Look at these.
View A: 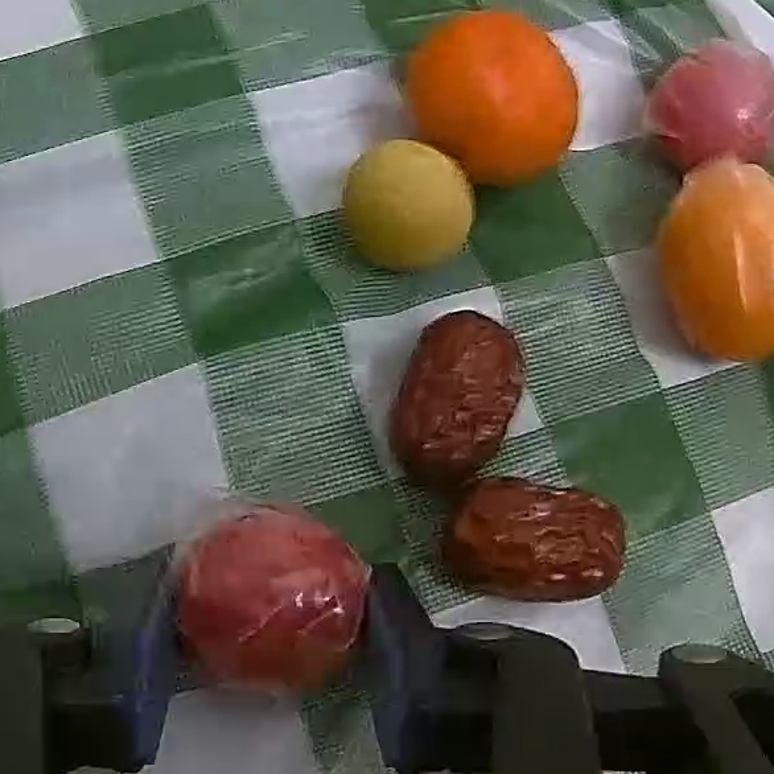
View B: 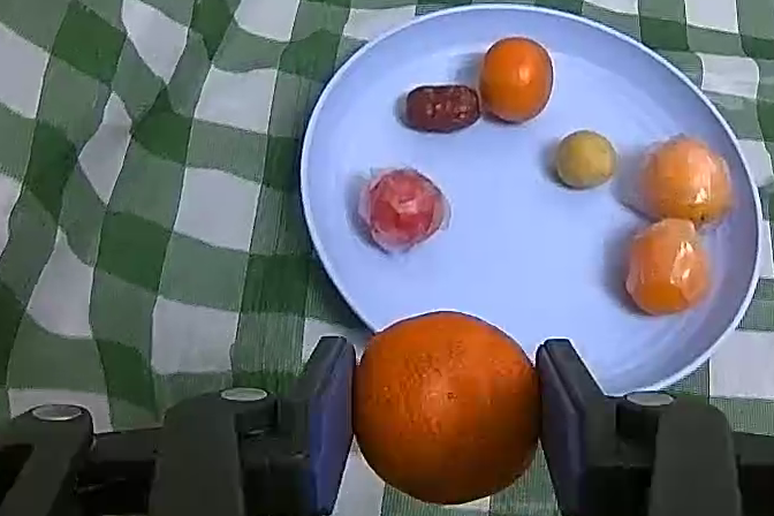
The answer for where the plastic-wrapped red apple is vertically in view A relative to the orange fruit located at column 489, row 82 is down.
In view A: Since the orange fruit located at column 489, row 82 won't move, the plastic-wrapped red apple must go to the right in the image to meet it.
